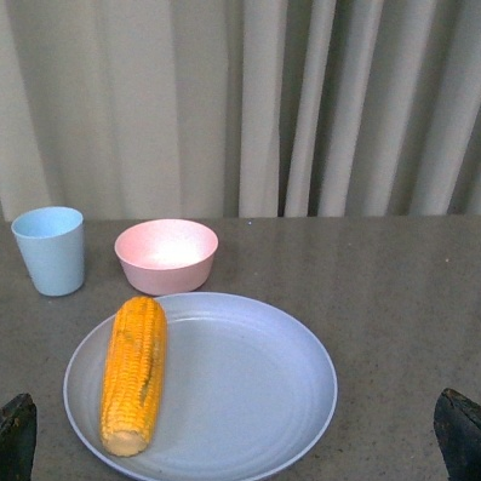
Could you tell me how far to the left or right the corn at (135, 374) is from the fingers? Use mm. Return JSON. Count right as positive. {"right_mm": -54}
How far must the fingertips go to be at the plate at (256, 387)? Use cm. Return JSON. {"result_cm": 32.5}
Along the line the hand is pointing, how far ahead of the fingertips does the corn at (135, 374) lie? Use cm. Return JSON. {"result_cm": 21.6}
